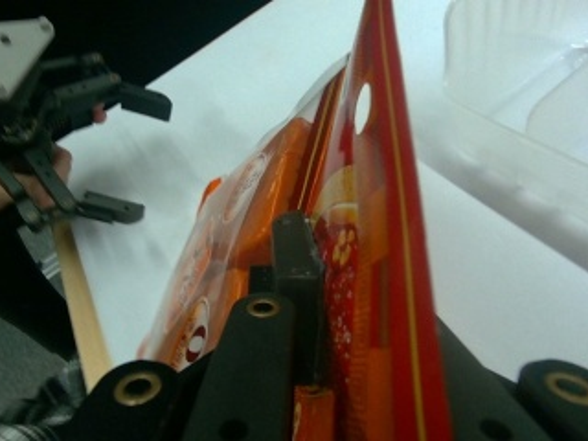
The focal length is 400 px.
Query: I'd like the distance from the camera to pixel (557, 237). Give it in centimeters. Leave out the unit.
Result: 22.4
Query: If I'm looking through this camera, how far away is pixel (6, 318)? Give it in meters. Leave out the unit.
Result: 0.463
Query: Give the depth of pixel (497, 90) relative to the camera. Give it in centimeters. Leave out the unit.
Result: 28.6
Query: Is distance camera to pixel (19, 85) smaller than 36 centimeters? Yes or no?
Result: Yes.
